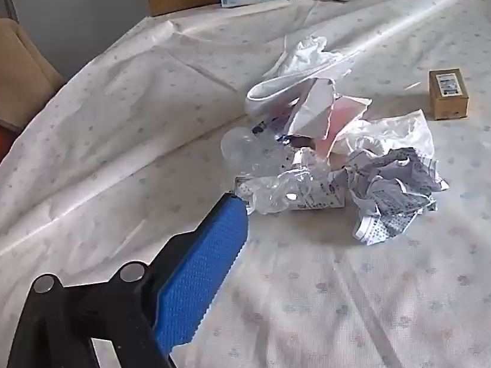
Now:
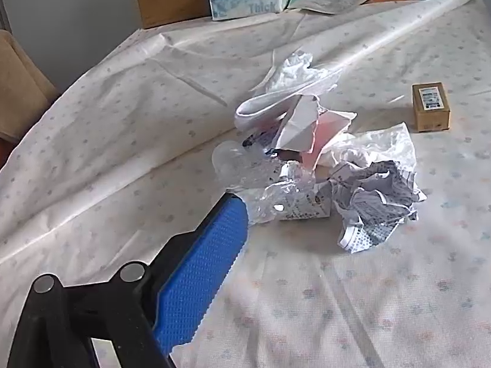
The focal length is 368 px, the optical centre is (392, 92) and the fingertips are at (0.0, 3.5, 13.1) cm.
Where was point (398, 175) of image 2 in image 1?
[418, 162]
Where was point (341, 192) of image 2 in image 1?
[357, 180]
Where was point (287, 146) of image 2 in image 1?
[300, 133]
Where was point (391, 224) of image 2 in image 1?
[409, 214]
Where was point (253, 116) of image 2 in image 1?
[264, 100]
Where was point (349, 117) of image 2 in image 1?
[365, 103]
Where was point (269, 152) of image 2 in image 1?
[281, 139]
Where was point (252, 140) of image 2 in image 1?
[263, 127]
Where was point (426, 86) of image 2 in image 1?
[443, 73]
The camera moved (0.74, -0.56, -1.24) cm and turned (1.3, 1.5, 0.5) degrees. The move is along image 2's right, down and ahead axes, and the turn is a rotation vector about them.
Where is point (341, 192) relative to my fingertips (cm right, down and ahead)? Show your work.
In image 1: (357, 180)
Lens distortion: small
Without the rotation = (357, 180) rotated by (-1.3, -1.5, -0.5) degrees = (348, 189)
Disparity in x = 348 - 341 = 7 px, too small to triangulate
Estimated depth ≈ 24.2 cm
Right of the camera ≈ -3.5 cm
Down from the camera ≈ 6.8 cm
Offset = (right, down, depth) - fingertips = (-3.5, 6.8, 24.2) - (0.0, 3.5, 13.1) = (-3.5, 3.3, 11.1) cm
Would closing now pinch that exact spot? no
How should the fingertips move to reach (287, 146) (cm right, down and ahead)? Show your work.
In image 1: (300, 133)
Lens distortion: small
Without the rotation = (300, 133) rotated by (-1.3, -1.5, -0.5) degrees = (290, 143)
Disparity in x = 290 - 287 = 3 px, too small to triangulate
Estimated depth ≈ 27.2 cm
Right of the camera ≈ -8.1 cm
Down from the camera ≈ 4.2 cm
Offset = (right, down, depth) - fingertips = (-8.1, 4.2, 27.2) - (0.0, 3.5, 13.1) = (-8.1, 0.7, 14.1) cm
Would closing now pinch that exact spot? no
